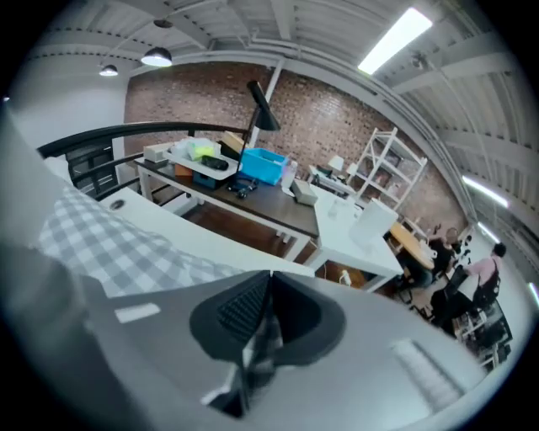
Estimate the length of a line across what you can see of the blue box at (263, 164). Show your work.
Real size ≈ 28.2 cm
Endpoints: (243, 157), (282, 172)
Apparent size = sqrt((282 - 243)^2 + (172 - 157)^2) = 42 px
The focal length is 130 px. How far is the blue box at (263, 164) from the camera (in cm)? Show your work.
Depth = focal length * real size / apparent size = 130 * 28.2 / 42 = 87.3 cm
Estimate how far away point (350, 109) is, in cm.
178.7
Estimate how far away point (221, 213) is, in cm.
159.1
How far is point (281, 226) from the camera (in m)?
0.571
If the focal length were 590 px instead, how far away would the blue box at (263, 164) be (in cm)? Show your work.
Depth = focal length * real size / apparent size = 590 * 28.2 / 42 = 396.1 cm
